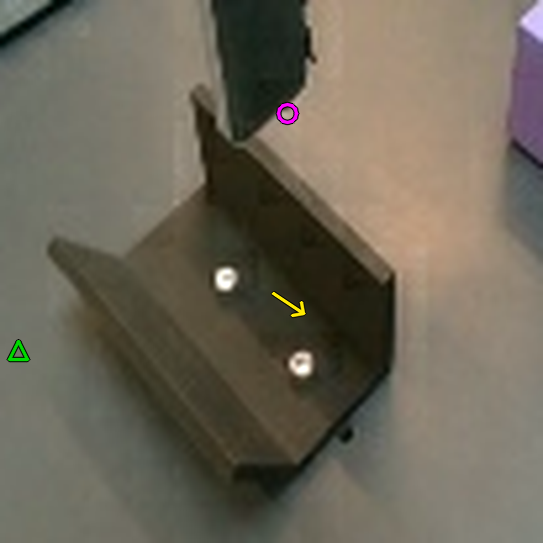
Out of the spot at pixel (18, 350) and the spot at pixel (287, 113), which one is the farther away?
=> Probably the spot at pixel (287, 113).
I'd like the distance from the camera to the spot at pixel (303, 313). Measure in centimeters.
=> About 36.6 centimetres.
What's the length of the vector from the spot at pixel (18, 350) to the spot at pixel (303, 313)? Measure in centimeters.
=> Just about 12.7 centimetres.
